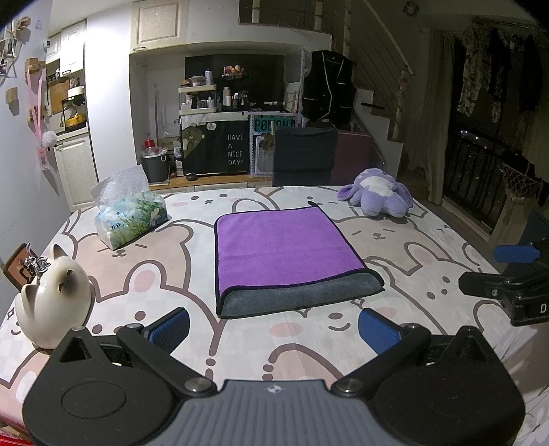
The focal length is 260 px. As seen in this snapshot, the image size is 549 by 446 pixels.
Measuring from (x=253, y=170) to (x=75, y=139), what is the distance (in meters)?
1.742

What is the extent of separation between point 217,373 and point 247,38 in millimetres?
2181

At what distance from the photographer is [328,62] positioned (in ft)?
5.532

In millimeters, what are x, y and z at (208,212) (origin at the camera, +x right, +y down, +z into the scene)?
(-174, -103, 670)

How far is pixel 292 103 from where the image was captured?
2.070 m

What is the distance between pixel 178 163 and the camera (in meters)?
2.209

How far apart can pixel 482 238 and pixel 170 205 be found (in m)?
2.904

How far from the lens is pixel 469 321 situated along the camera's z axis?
1.233ft

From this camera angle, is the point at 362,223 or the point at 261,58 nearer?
the point at 362,223

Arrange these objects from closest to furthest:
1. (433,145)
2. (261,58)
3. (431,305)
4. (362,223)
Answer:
(431,305)
(362,223)
(261,58)
(433,145)

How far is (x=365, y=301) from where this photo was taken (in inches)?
16.85

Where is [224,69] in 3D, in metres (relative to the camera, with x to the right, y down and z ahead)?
(-0.418, -1.554, 1.770)

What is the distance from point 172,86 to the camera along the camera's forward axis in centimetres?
197.7

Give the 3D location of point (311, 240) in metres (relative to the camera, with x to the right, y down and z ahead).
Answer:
(0.086, -0.022, 0.570)

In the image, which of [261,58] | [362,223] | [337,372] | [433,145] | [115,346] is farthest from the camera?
[433,145]

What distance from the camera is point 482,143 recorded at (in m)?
1.930

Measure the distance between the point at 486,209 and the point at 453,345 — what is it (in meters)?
3.083

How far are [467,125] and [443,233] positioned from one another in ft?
8.593

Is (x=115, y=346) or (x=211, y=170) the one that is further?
(x=211, y=170)

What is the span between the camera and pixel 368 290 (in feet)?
1.433

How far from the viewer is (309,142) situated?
1.341 m

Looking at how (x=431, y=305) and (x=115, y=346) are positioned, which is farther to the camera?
(x=431, y=305)

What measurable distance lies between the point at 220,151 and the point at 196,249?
186.7 cm
